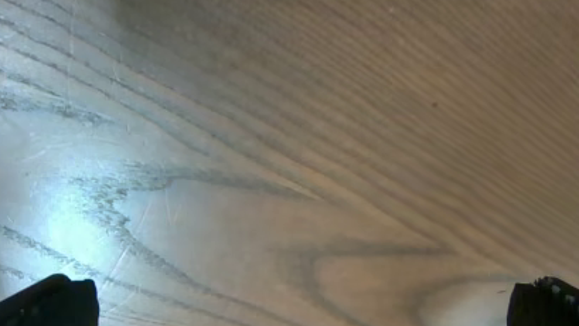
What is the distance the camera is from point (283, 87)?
20.6 centimetres

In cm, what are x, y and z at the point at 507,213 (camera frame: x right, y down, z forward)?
(14.2, 3.3, 29.6)

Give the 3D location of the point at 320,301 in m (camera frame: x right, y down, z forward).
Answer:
(0.019, 0.083, 0.280)

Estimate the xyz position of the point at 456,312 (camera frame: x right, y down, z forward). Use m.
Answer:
(0.120, 0.107, 0.330)

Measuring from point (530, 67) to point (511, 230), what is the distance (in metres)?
0.12

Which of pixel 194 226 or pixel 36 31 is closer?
pixel 36 31

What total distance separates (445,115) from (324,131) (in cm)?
6.9

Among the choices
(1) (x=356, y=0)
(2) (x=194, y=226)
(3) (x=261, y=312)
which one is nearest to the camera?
(1) (x=356, y=0)

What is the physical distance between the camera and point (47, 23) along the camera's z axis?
166 mm

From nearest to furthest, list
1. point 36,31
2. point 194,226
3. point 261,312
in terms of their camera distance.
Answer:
point 36,31, point 194,226, point 261,312

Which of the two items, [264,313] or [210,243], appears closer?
[210,243]

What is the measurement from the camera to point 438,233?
0.28m

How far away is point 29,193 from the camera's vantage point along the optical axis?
0.640 feet

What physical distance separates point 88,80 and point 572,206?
31.2cm

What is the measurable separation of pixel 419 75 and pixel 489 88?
0.151ft

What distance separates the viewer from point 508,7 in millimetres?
221

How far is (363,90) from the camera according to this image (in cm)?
21.9

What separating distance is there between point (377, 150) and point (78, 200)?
144 mm

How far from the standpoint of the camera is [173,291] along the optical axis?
24.3cm

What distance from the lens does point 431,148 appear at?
0.25m

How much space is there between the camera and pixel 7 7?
160 millimetres

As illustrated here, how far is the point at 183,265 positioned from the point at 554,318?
0.604 ft

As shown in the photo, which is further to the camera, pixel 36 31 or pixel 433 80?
pixel 433 80
